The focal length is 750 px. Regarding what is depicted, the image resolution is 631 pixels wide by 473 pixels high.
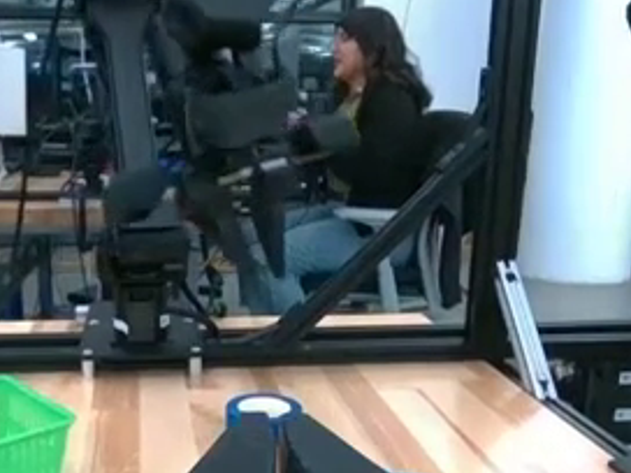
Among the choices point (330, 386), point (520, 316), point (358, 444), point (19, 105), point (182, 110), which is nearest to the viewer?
point (182, 110)

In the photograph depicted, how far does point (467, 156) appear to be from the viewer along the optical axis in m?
0.778

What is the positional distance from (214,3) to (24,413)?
311 mm

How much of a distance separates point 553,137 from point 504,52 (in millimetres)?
3889

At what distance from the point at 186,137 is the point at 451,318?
496mm

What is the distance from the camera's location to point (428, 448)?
59.2cm

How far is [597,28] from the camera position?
4307 mm

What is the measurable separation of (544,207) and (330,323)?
390.8cm

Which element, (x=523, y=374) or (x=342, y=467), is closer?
(x=342, y=467)

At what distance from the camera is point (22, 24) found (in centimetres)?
457.1

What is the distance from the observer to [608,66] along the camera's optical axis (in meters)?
4.329

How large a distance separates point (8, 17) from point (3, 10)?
0.049 meters

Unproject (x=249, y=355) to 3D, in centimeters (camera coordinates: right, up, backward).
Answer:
(-6.9, -12.3, -76.2)

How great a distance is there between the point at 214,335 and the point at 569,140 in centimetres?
399.2

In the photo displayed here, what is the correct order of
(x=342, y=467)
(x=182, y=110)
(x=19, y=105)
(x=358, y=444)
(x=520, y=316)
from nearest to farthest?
(x=342, y=467) < (x=182, y=110) < (x=358, y=444) < (x=520, y=316) < (x=19, y=105)

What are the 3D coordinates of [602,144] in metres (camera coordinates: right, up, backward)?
(1.532, 0.481, -4.408)

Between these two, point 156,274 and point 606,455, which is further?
point 156,274

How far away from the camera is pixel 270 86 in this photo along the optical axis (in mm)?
507

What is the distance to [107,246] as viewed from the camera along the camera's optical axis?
714mm

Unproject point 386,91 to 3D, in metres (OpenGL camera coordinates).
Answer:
(0.203, 0.434, -2.394)

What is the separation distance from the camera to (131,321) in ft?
2.382

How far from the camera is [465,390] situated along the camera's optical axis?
2.388 feet

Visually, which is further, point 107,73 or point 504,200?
point 504,200
